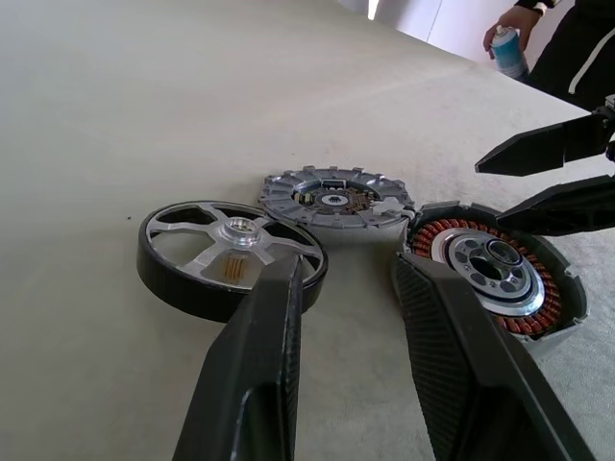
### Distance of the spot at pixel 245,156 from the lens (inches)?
10.8 in, roughly.

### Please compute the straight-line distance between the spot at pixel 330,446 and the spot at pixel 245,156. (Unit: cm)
Just about 19.7 cm.

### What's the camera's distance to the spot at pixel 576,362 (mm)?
It's 186 mm away.

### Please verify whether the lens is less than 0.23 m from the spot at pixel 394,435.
Yes

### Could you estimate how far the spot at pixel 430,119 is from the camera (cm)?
Close to 38.0 cm.

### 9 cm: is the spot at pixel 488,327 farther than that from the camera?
No

